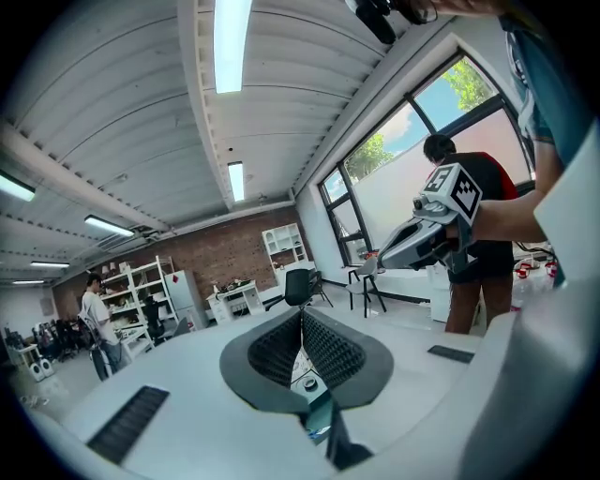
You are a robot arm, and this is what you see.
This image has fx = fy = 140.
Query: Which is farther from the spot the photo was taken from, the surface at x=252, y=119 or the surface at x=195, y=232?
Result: Of the surface at x=252, y=119 and the surface at x=195, y=232, the more distant from the viewpoint is the surface at x=195, y=232.
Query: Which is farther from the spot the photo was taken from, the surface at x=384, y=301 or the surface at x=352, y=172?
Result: Of the surface at x=384, y=301 and the surface at x=352, y=172, the more distant from the viewpoint is the surface at x=352, y=172.
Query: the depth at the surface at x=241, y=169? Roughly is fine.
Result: The depth of the surface at x=241, y=169 is 2.5 m.
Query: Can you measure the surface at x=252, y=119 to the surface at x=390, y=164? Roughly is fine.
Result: The vector from the surface at x=252, y=119 to the surface at x=390, y=164 has a length of 2.7 m.
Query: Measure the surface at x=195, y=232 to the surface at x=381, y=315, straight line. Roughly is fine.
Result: A straight line from the surface at x=195, y=232 to the surface at x=381, y=315 would be 6.2 m long.
